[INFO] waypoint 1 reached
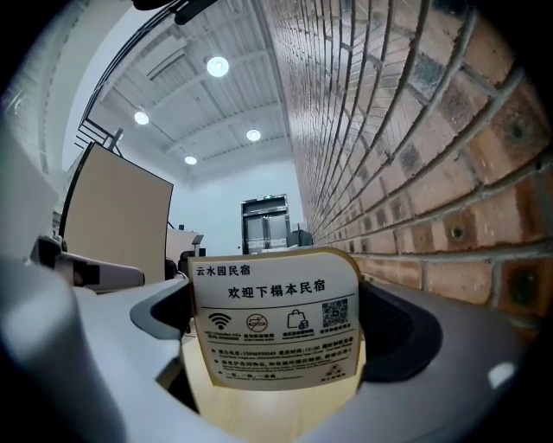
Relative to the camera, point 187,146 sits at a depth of 4.82 m.
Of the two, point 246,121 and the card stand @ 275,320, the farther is point 246,121.
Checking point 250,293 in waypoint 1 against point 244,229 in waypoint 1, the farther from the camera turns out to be point 244,229 in waypoint 1.
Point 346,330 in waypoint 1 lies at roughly 0.06 m from the camera.
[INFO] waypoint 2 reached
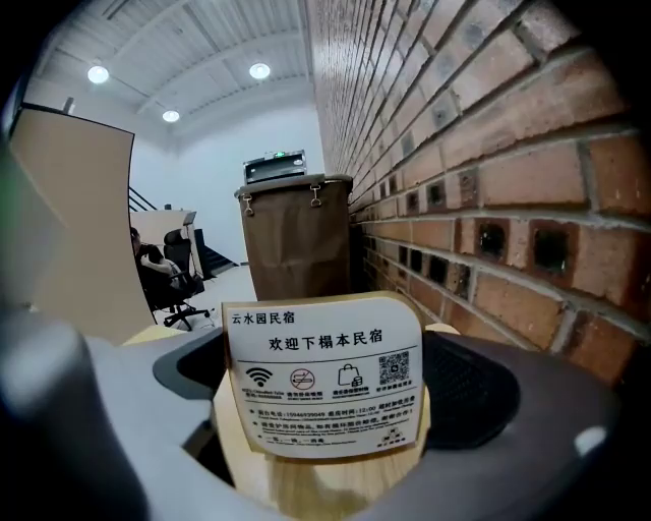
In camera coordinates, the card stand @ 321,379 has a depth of 0.07 m.
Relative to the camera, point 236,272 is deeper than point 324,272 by 3.27 m.
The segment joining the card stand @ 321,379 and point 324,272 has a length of 0.42 m.
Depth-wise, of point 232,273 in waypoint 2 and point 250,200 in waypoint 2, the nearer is point 250,200 in waypoint 2.
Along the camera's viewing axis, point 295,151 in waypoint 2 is 3.76 m out.
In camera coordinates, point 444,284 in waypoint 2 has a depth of 0.21 m.
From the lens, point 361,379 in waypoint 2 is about 0.07 m away.
